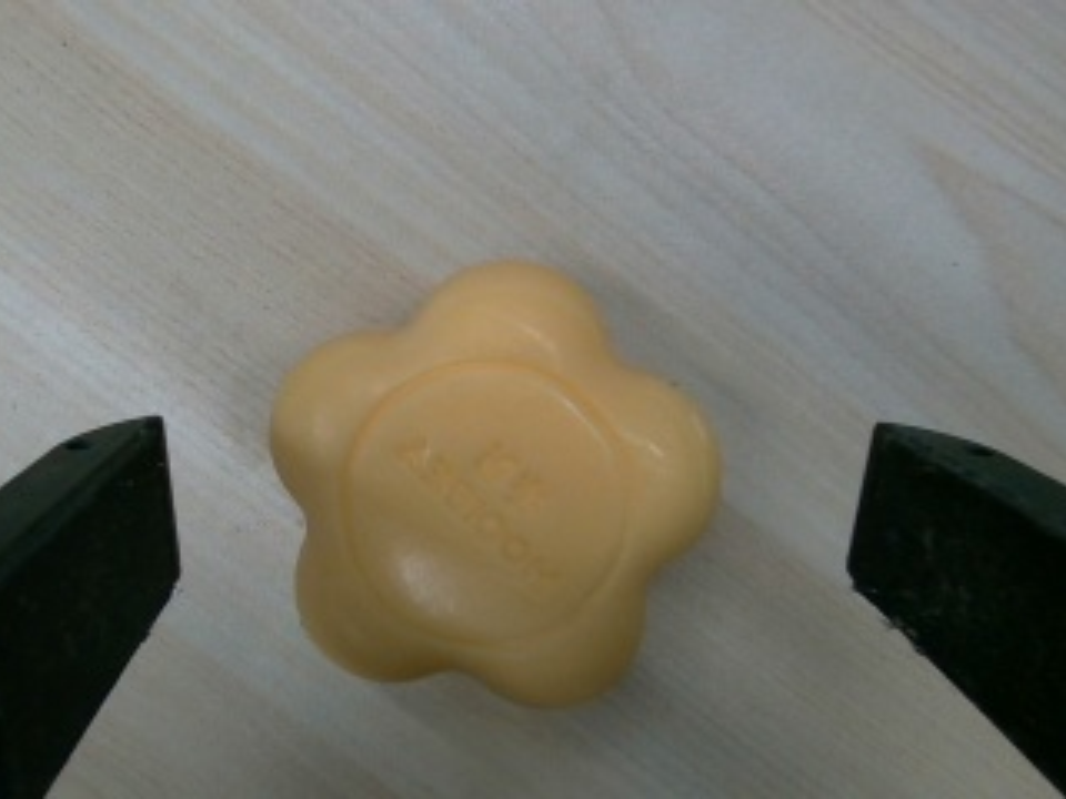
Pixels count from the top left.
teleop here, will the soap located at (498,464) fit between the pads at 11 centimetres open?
yes
